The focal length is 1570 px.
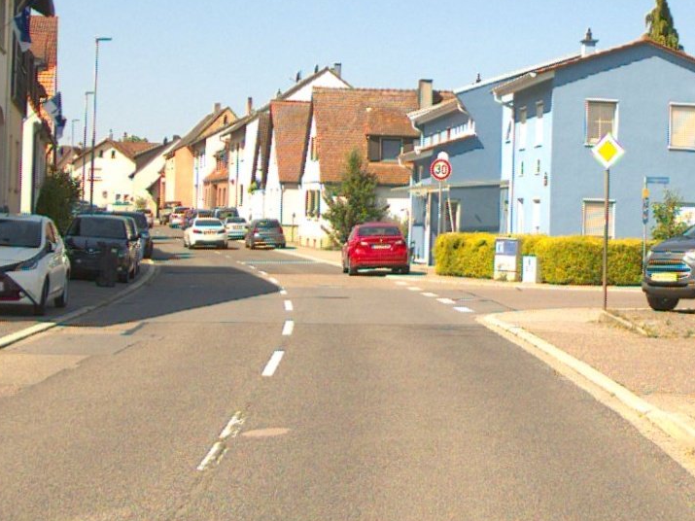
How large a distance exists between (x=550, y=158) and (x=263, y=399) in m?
32.5

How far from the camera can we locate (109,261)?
113ft

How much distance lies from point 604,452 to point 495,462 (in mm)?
875

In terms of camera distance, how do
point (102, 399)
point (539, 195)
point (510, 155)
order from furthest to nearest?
1. point (510, 155)
2. point (539, 195)
3. point (102, 399)

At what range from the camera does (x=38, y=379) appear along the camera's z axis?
1545 centimetres

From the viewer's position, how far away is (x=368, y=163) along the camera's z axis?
77252mm

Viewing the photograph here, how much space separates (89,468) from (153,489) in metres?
0.95

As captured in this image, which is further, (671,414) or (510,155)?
(510,155)

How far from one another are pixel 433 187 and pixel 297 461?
45352mm

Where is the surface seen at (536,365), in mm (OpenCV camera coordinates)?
(1990, 1066, 16488)

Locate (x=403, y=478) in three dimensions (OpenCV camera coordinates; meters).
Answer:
(0.35, 1.26, 9.54)

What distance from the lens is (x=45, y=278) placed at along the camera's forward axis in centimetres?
2412

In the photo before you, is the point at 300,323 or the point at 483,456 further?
the point at 300,323

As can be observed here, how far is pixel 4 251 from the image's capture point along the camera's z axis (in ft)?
79.1

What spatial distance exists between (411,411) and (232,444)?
2022mm

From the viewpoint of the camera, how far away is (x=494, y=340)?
19995mm

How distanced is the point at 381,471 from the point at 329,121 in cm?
6963

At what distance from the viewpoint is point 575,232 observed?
45.1 m

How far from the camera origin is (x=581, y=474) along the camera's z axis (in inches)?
376

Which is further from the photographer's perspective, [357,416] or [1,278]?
[1,278]

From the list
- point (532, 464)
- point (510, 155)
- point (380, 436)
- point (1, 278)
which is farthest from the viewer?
point (510, 155)

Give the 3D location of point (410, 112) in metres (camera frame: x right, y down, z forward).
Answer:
(2.75, -6.17, 68.32)

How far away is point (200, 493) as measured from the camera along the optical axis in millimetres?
8964
